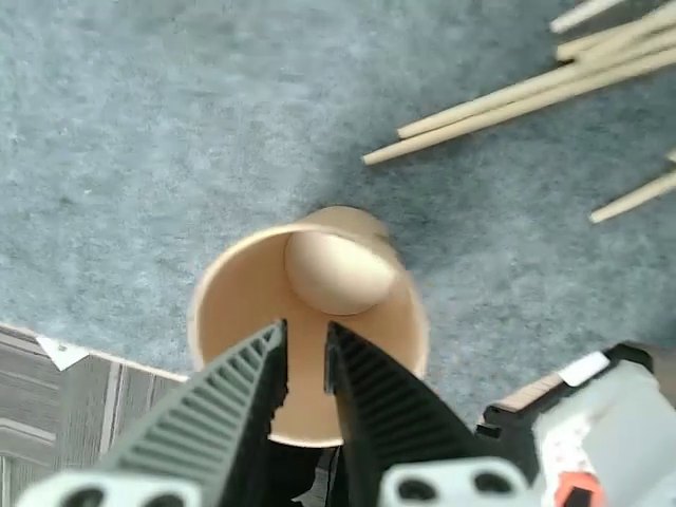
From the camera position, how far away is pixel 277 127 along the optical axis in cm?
20.9

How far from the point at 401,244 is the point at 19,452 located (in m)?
1.373

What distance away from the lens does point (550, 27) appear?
0.610 feet

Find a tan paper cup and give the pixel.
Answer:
[338, 270]

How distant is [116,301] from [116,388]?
0.999 m

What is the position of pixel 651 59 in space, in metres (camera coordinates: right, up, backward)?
(0.126, 0.074, -0.186)

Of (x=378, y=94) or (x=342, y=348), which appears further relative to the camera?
(x=378, y=94)

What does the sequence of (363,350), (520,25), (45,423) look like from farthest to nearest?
(45,423) > (520,25) > (363,350)

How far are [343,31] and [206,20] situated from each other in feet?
0.180

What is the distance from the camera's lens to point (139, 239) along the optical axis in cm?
22.9

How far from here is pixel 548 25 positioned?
0.609 feet

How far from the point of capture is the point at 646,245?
0.714 feet

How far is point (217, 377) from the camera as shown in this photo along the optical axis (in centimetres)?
10.0

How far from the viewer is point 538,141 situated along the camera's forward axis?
20.3cm

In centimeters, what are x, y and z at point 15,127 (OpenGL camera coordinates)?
(-13.9, 5.4, -21.5)

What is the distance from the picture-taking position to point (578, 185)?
0.687 feet

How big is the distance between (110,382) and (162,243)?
102.4 centimetres

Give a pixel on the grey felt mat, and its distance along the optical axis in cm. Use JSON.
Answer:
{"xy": [158, 126], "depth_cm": 20.8}

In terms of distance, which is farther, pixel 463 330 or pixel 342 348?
pixel 463 330
